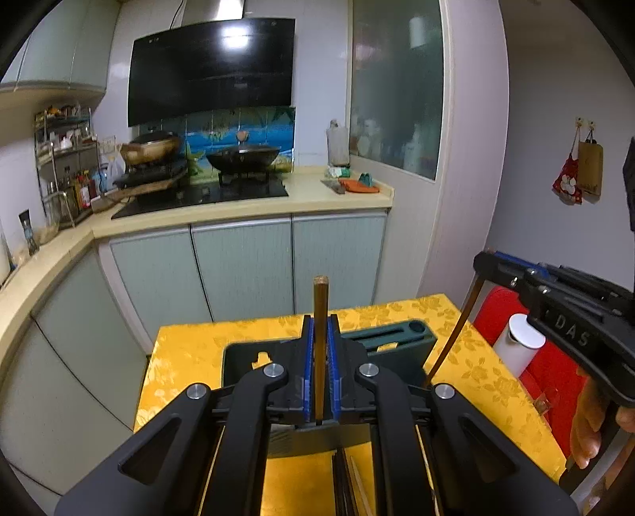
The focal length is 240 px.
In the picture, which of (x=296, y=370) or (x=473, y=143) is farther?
(x=473, y=143)

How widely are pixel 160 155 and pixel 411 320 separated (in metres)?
1.040

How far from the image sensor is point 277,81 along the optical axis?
36.40 inches

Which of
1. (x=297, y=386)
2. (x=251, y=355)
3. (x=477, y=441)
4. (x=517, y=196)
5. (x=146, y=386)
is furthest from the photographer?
(x=517, y=196)

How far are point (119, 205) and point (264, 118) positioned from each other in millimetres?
867

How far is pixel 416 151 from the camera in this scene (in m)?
0.730

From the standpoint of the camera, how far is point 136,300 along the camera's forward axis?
2.732 ft

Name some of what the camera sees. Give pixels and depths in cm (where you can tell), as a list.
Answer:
- dark green utensil holder [396, 344]
- light wooden chopstick [319, 357]
- yellow table [186, 349]: 38.9 cm

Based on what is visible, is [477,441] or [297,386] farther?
[297,386]

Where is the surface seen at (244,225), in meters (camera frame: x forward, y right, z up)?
(0.817, -0.250, 0.134)

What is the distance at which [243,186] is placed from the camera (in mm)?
1000

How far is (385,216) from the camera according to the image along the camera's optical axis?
94.6 centimetres

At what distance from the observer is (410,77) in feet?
2.072

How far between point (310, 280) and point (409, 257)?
40.7 cm

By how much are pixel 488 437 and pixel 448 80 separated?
2.571 ft

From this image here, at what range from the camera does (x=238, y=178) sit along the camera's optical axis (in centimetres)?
101.5

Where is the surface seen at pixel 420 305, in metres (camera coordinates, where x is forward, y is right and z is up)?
(0.524, 0.240, -0.096)

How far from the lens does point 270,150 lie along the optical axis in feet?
2.954
